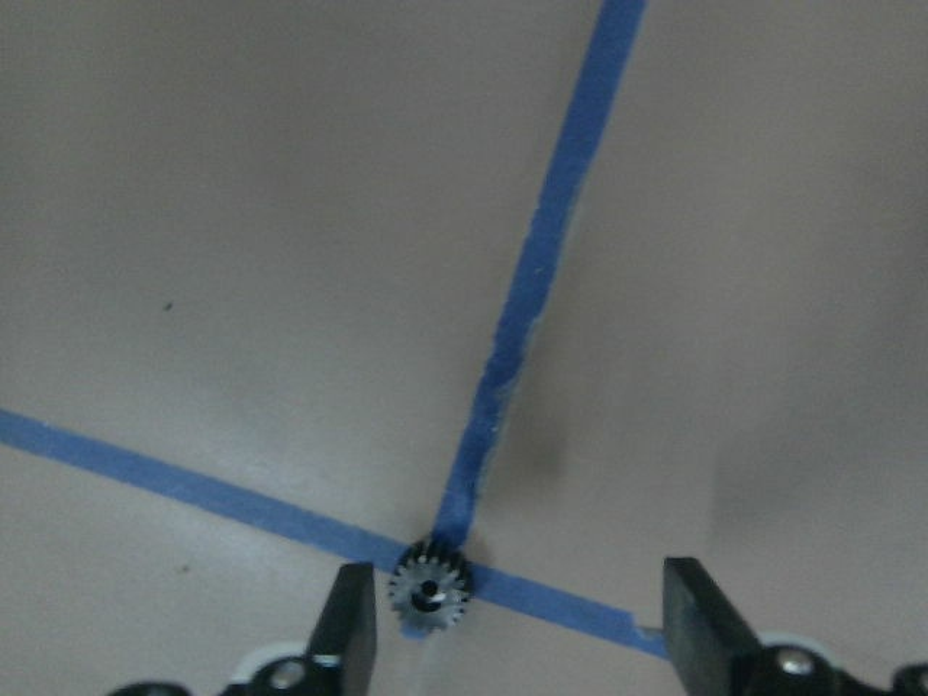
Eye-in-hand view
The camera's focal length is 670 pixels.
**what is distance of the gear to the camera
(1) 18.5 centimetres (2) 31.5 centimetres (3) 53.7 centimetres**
1

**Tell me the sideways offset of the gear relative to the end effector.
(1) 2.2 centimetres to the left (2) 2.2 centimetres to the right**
1

